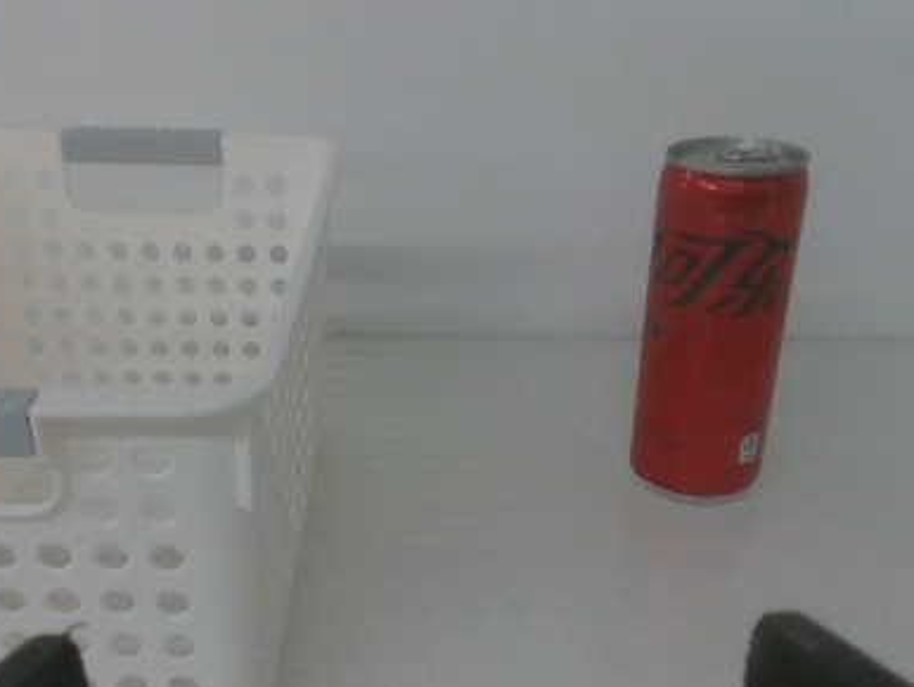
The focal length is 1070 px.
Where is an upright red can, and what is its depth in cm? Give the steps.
Position in the image: (716, 318)
Edges: (647, 309), (783, 323)
Size in the image = √((783 − 647)² + (323 − 309)²) = 137 px
True size ≈ 5.2 cm
Distance = focal length × true size ÷ size in the image = 1070 × 5.2 ÷ 137 = 40.6 cm
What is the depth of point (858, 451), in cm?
50.9
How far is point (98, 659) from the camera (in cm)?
30.5
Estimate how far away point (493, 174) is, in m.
0.589
